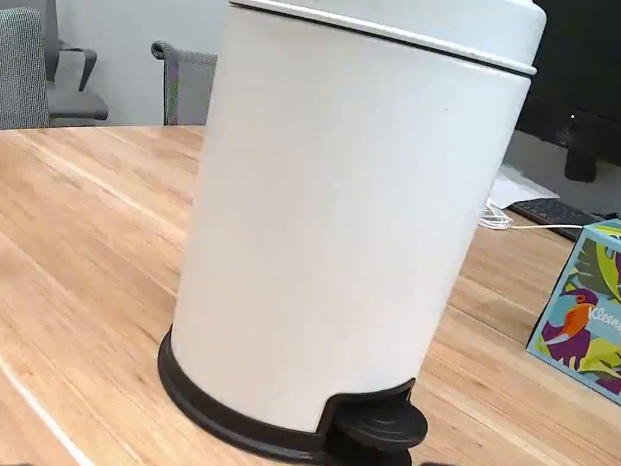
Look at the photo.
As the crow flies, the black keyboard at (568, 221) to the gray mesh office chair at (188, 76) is 77.2 cm.
